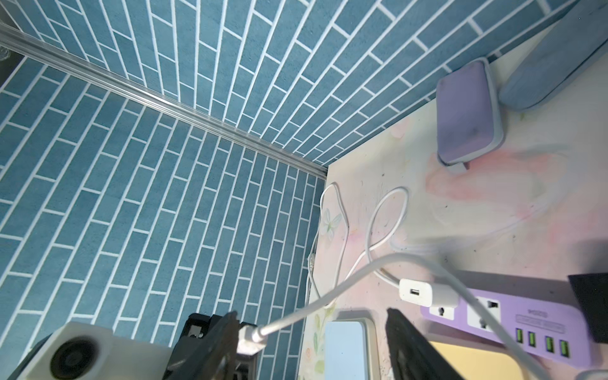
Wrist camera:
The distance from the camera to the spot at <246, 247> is 662 millimeters.
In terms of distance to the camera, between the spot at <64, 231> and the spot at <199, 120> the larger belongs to the spot at <199, 120>.
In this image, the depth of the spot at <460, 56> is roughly 375 millimeters.
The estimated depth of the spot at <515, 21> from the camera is 317 millimeters.
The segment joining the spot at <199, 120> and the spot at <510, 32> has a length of 730 millimeters.
